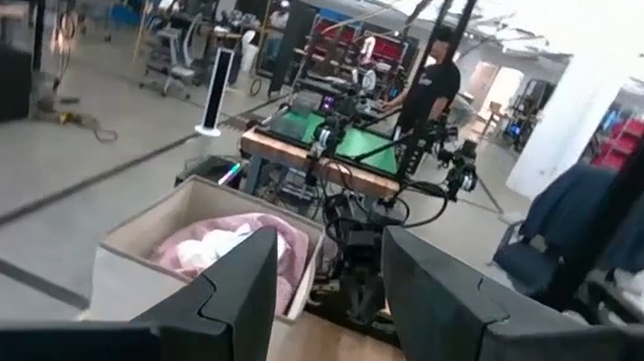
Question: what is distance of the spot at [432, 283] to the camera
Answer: 0.08 metres

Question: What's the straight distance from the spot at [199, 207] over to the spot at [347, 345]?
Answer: 0.40 metres

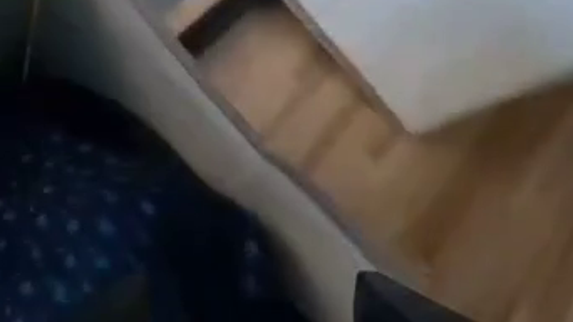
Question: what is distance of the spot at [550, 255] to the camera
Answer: 0.54 metres

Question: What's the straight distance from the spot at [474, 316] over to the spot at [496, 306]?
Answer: 0.03 metres

